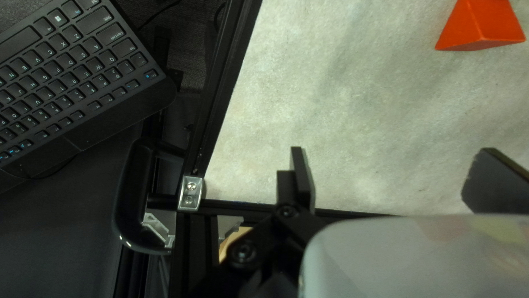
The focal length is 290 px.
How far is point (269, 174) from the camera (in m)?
0.302
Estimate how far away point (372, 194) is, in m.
0.360
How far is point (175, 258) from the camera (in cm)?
25.0
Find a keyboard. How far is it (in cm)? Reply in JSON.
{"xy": [81, 72], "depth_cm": 35.6}
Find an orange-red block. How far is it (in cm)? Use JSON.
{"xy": [482, 27], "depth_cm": 20.3}
